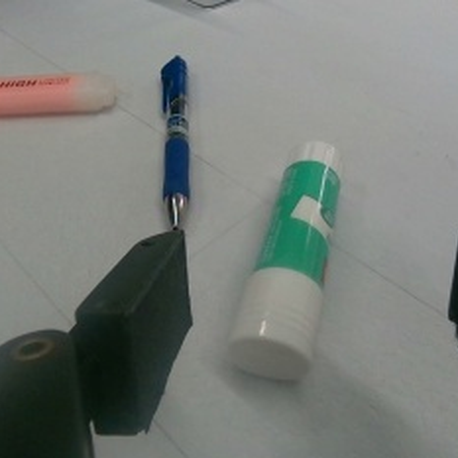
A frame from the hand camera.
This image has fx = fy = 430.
<question>If a robot used the blue pen @ 173,71's position as its estimate of where the green glue stick @ 276,325 is, which way would that estimate be off in the image, left or right?
(A) left (B) right</question>
<answer>A</answer>
<question>With the photo rotated by two full turns, is the green glue stick @ 276,325 to the right or left of the blue pen @ 173,71?
(A) left (B) right</question>
<answer>B</answer>
<question>Towing the blue pen @ 173,71 and the green glue stick @ 276,325 away from the lens together, is the green glue stick @ 276,325 the trailing one?
(A) no (B) yes</question>
<answer>B</answer>
